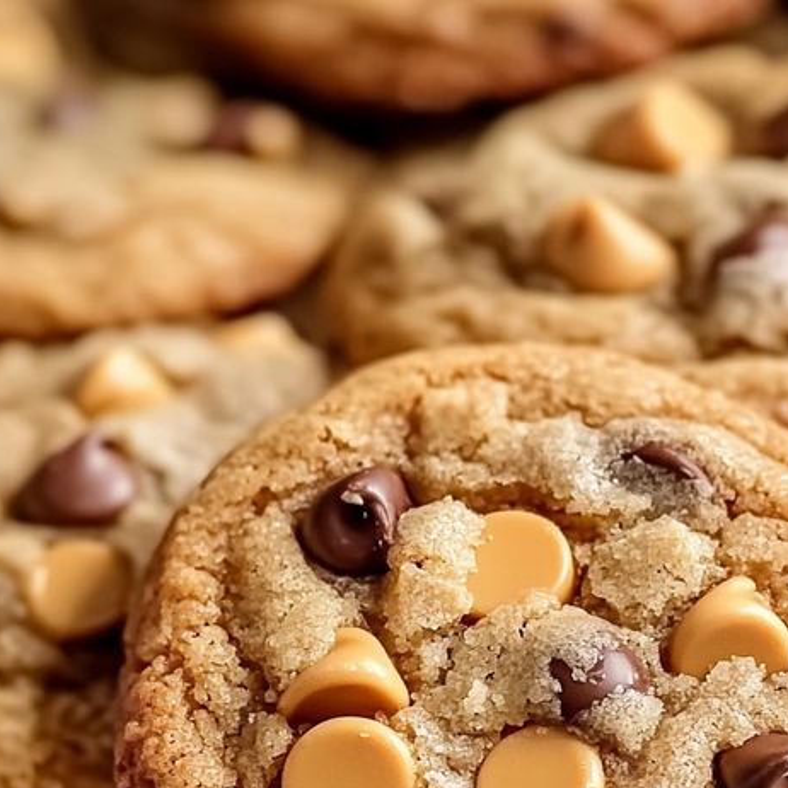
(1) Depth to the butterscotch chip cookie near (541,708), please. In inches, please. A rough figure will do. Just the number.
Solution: 8
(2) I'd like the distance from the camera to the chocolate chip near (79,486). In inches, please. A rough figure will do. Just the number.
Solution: 10
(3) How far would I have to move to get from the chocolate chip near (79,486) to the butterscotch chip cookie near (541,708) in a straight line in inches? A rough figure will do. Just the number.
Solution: 2
